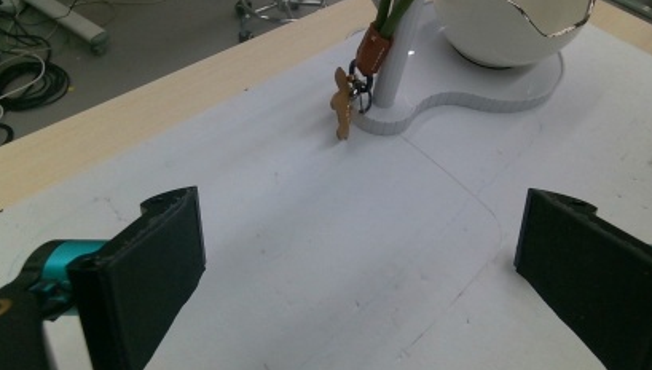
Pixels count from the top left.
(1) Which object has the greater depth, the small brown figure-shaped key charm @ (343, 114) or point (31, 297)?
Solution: The small brown figure-shaped key charm @ (343, 114).
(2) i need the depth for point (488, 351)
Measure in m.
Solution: About 0.210 m.
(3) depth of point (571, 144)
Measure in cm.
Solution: About 30.7 cm.
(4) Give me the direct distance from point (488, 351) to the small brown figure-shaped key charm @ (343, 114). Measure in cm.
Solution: About 19.0 cm.
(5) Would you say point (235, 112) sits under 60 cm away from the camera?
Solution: Yes.
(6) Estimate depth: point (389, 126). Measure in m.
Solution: About 0.290 m.
